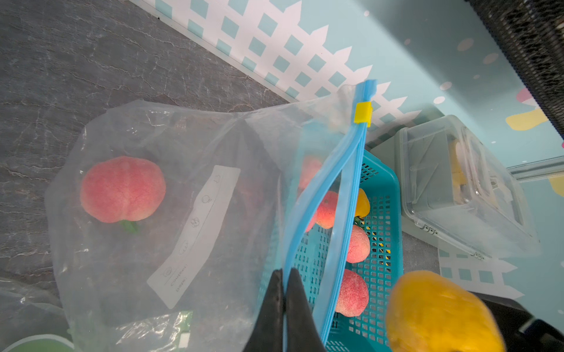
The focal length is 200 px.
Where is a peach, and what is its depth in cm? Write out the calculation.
Location: (124, 187)
Edges: (120, 156), (124, 219)
Size in pixels = sqrt((124 - 120)**2 + (219 - 156)**2) = 63 px
Actual size ~ 8.2 cm
Depth = focal length * actual size / size in pixels = 200 * 8.2 / 63 = 26.0 cm
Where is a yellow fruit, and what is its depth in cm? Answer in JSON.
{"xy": [437, 318], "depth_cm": 13.2}
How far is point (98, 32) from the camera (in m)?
0.306
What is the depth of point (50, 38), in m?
0.274
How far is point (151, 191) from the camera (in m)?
0.275
